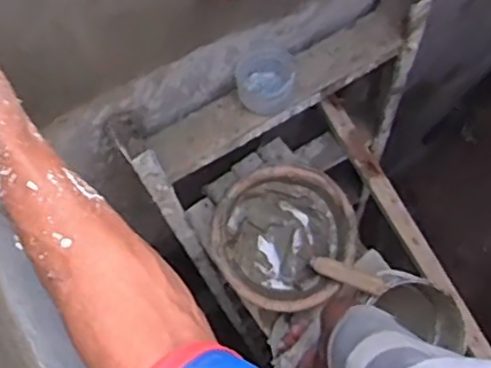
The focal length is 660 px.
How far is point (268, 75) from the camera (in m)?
0.971
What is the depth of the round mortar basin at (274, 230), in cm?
120.4
